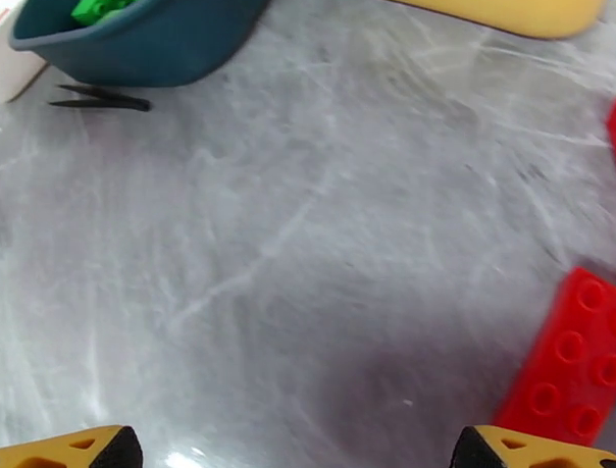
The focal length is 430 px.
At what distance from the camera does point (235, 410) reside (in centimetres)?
14.7

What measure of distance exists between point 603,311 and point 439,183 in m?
0.075

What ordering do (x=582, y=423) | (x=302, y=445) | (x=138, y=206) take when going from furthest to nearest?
(x=138, y=206), (x=302, y=445), (x=582, y=423)

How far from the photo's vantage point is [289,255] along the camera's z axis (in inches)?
6.28

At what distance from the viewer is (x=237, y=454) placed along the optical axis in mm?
141

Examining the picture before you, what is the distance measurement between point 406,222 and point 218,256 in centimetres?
7.4

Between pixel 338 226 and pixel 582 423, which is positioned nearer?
pixel 582 423

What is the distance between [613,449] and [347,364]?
0.341 feet

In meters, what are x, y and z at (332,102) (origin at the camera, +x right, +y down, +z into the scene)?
(0.011, -0.055, 0.175)

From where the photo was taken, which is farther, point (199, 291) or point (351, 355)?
point (199, 291)

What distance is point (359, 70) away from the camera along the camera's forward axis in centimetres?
17.6

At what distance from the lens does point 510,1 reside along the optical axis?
0.134 metres

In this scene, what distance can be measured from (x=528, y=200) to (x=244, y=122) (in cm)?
12.2

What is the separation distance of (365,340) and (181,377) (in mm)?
74

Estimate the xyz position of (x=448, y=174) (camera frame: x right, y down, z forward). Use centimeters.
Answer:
(5.1, -2.2, 15.0)

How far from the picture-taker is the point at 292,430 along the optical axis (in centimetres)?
13.9

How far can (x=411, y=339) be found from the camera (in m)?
0.137

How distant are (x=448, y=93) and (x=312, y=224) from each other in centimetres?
7.6

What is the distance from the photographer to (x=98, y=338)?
6.92 inches

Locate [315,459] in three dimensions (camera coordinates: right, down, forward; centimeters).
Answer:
(0.3, 7.7, 13.3)

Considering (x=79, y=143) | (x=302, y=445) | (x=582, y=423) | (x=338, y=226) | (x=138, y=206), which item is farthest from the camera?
(x=79, y=143)

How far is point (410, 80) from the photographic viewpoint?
0.547ft

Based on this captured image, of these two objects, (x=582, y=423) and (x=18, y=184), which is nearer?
(x=582, y=423)
